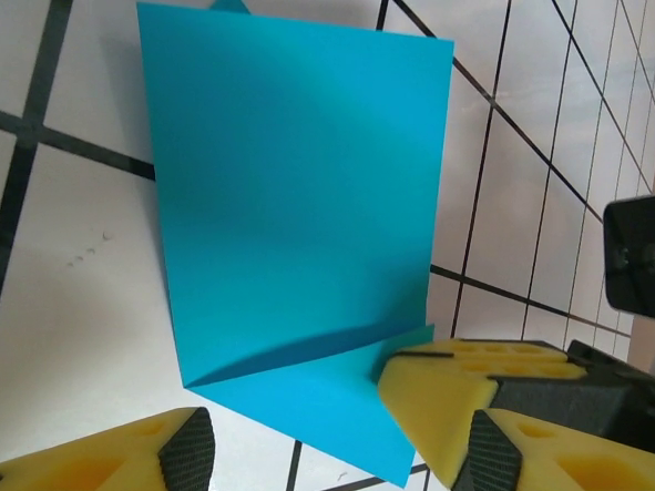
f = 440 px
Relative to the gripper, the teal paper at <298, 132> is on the left.
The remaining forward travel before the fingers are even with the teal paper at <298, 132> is 2.2 in.
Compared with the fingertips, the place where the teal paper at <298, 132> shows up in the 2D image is higher.
